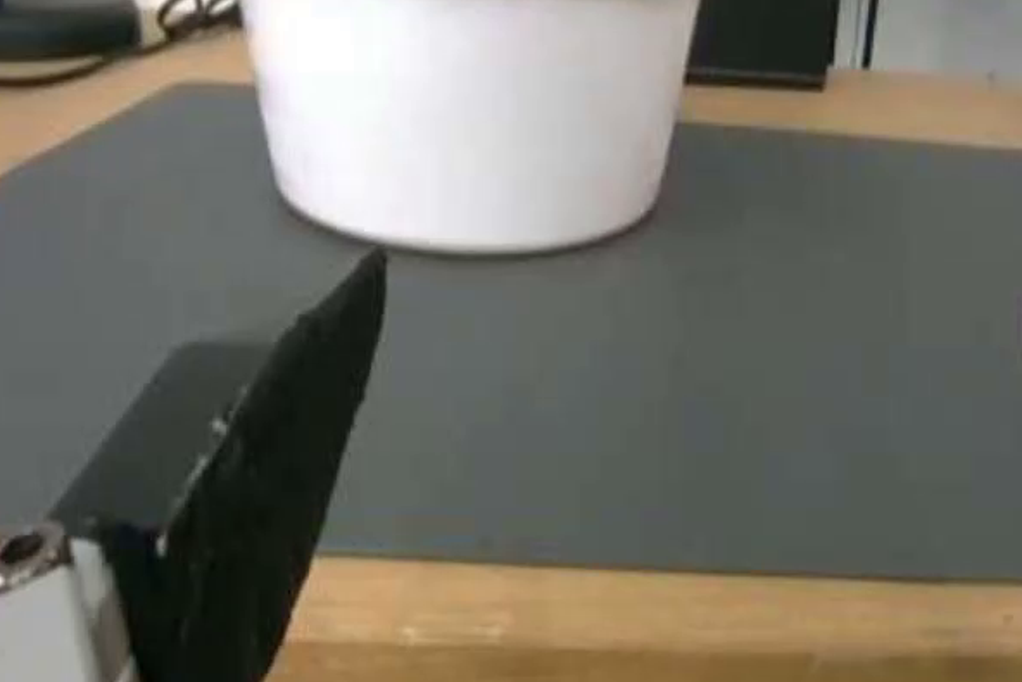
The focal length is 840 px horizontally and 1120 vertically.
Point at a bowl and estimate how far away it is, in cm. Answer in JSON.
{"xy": [468, 92], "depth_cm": 33.9}
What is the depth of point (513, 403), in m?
0.282
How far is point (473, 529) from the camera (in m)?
0.231
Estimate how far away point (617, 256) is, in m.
0.385
